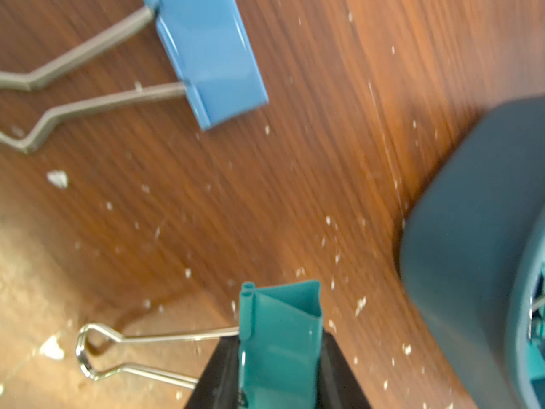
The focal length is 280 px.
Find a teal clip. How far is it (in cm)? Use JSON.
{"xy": [279, 311], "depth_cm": 8.4}
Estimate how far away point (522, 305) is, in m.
0.098
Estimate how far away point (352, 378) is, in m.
0.071
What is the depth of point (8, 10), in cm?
7.7
